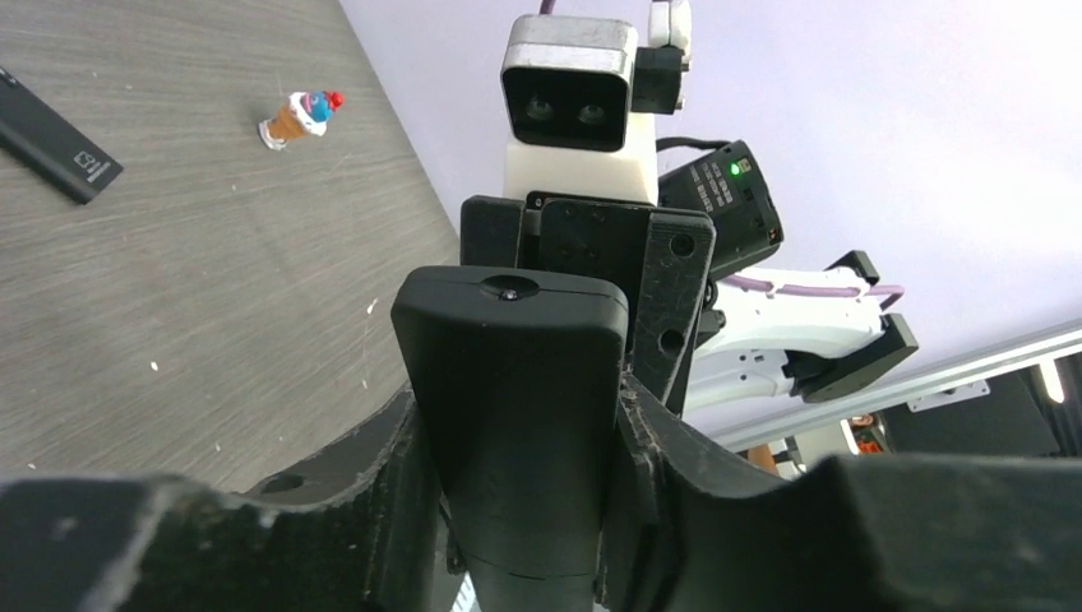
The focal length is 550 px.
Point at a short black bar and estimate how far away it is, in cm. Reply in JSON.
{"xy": [52, 135], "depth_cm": 30.8}
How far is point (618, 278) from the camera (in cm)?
19.3
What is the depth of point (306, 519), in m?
0.045
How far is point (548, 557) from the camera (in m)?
0.120
